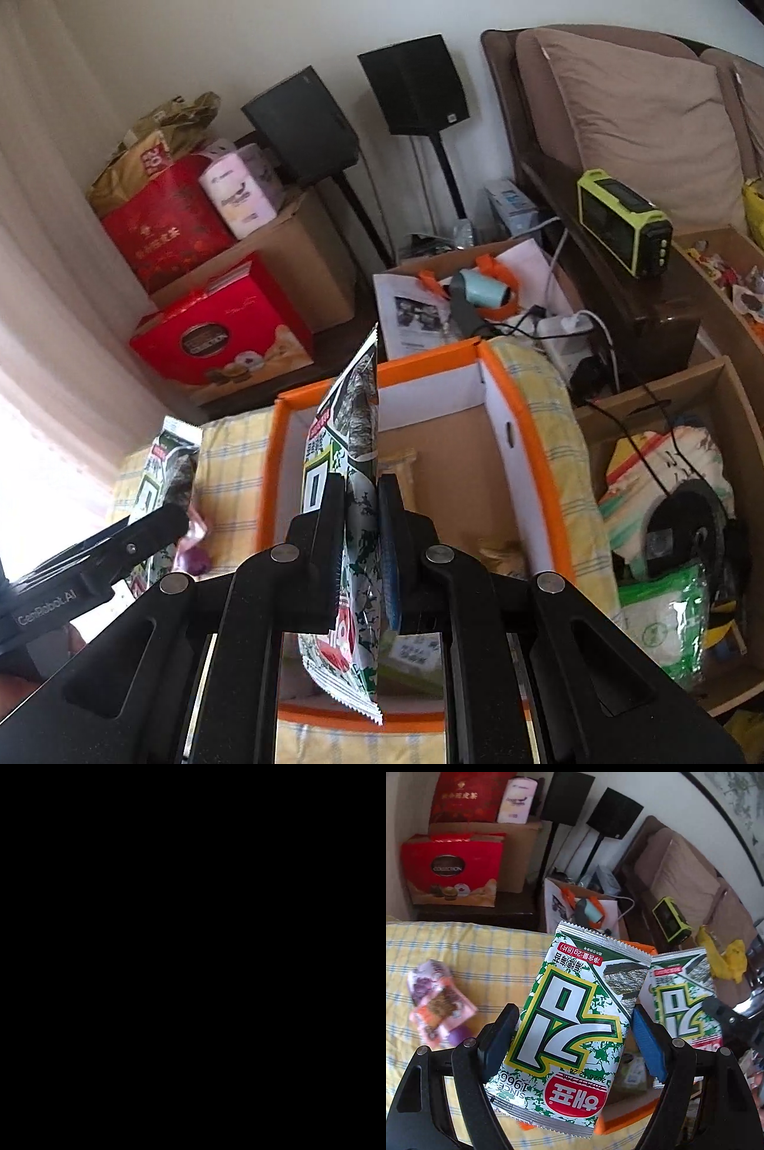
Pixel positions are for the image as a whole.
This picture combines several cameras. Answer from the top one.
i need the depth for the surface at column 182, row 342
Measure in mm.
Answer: The camera sees the surface at column 182, row 342 at a depth of 628 mm.
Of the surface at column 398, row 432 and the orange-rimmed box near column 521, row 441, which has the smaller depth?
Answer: Comparing the surface at column 398, row 432 and the orange-rimmed box near column 521, row 441, the smaller distance from the camera belongs to the orange-rimmed box near column 521, row 441.
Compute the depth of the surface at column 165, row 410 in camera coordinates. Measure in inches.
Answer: The z-distance from the camera to the surface at column 165, row 410 is 24.2 in.
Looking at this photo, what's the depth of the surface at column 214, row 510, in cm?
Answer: The surface at column 214, row 510 sits 33.9 cm from the camera.
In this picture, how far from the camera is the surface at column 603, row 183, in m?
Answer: The estimated depth of the surface at column 603, row 183 from the camera is 0.354 m.
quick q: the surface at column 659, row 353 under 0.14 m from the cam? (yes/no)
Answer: no
